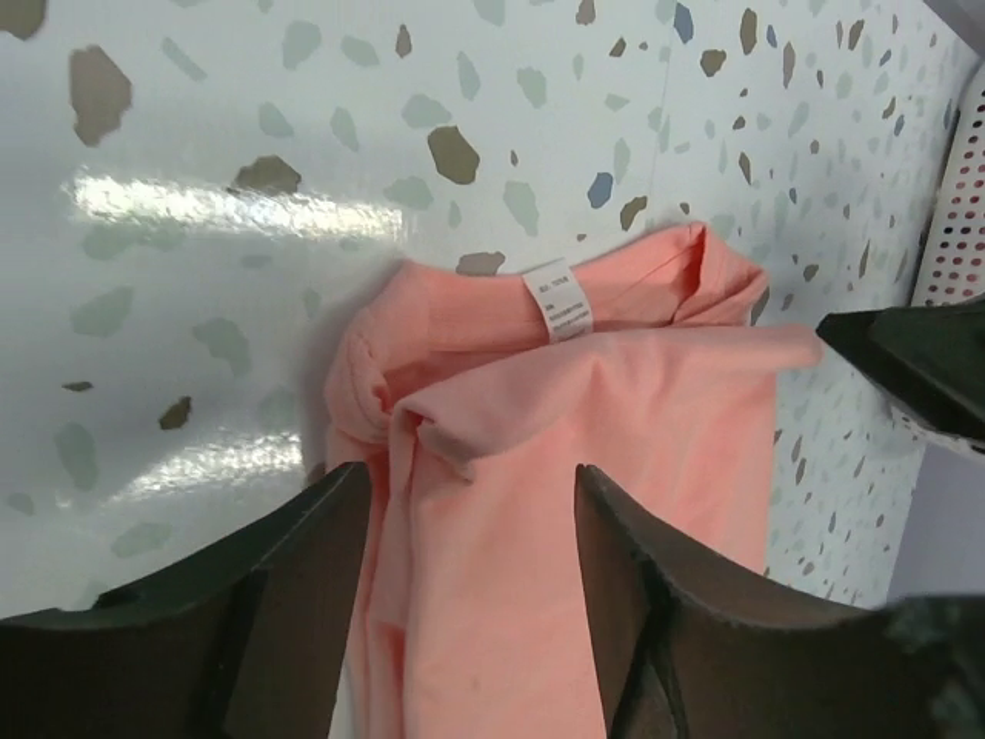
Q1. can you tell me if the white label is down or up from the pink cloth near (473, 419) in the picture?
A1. up

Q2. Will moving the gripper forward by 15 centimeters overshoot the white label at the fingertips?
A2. yes

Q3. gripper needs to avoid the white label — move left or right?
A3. left

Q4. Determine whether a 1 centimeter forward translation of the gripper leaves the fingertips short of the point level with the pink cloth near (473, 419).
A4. yes

